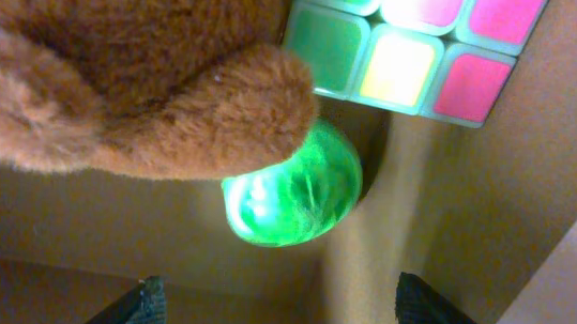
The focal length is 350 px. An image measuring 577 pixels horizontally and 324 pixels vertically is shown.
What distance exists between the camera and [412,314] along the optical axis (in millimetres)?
84

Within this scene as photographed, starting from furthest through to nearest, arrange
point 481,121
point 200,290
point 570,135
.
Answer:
point 200,290 > point 481,121 > point 570,135

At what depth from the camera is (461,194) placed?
0.306 ft

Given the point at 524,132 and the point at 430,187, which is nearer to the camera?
the point at 524,132

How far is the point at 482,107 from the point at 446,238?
3.6 centimetres

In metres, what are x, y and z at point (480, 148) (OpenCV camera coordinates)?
(0.048, -0.003, 0.090)

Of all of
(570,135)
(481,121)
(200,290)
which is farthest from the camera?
(200,290)

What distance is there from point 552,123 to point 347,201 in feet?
0.250

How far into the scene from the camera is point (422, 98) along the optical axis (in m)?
0.087

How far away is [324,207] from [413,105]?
0.057 m

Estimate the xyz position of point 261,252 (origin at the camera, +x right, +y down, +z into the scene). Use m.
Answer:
(-0.015, 0.049, 0.187)

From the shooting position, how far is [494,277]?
0.253 feet

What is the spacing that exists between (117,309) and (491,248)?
83mm

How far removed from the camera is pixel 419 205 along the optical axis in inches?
4.41

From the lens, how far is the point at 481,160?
0.290 feet

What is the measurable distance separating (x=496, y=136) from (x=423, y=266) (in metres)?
0.043

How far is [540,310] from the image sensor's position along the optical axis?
0.232ft

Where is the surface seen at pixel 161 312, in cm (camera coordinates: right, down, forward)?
(-3.4, 4.1, 9.1)

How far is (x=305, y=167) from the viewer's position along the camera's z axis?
0.413ft

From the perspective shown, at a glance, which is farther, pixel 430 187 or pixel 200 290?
pixel 200 290

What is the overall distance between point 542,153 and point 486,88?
21mm

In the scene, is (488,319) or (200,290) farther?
(200,290)

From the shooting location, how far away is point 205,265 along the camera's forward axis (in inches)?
7.41
